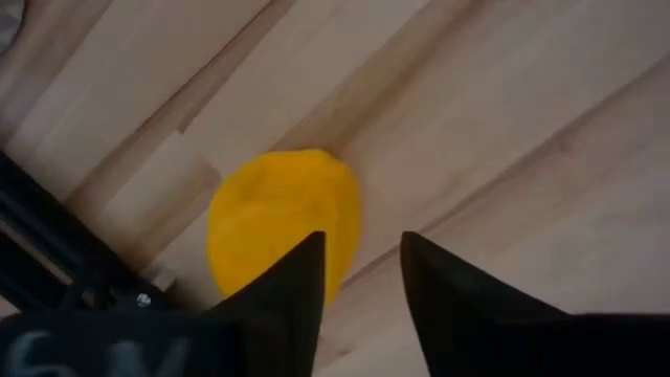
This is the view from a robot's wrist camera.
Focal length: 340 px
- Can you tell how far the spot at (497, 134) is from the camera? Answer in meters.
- ~0.172 m
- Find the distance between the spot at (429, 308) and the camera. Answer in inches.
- ~3.3 in
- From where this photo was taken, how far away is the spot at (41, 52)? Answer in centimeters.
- ~18.0 cm
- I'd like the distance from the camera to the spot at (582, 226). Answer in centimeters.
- ~18.4 cm
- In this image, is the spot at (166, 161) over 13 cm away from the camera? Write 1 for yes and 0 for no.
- 1
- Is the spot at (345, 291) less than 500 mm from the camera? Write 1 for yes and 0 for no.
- 1
